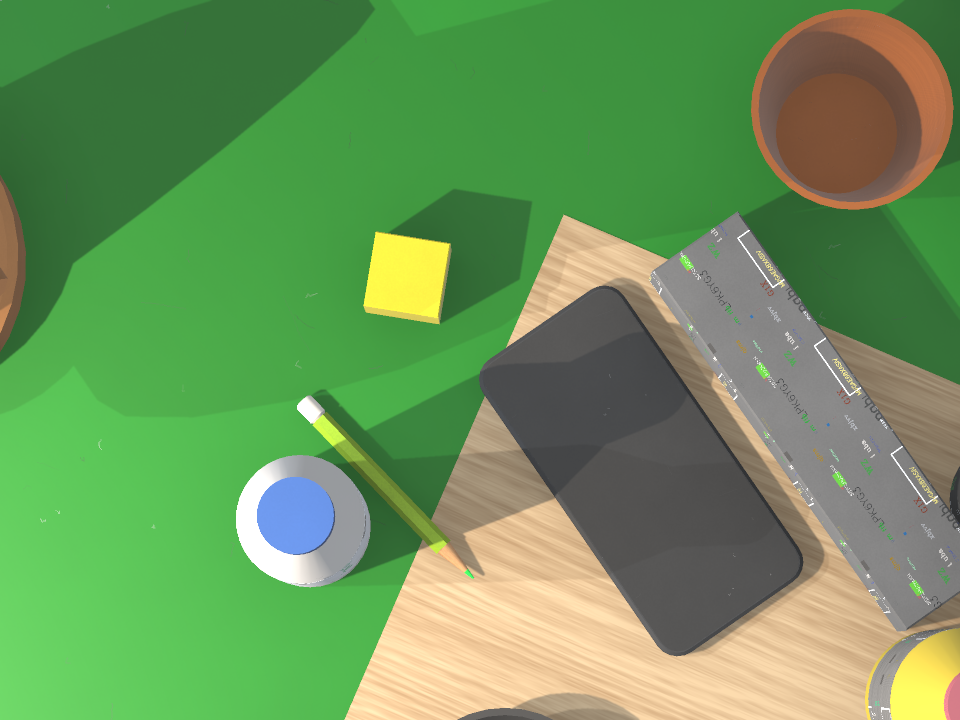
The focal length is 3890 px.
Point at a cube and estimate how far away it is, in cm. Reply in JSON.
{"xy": [407, 277], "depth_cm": 160.8}
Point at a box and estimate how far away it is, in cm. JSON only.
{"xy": [815, 420], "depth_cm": 159.7}
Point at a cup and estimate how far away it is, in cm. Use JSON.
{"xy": [852, 109], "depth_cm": 164.0}
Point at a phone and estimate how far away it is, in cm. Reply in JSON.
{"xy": [641, 470], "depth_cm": 162.4}
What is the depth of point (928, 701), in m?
1.483
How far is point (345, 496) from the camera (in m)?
1.537
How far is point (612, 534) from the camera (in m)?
1.622
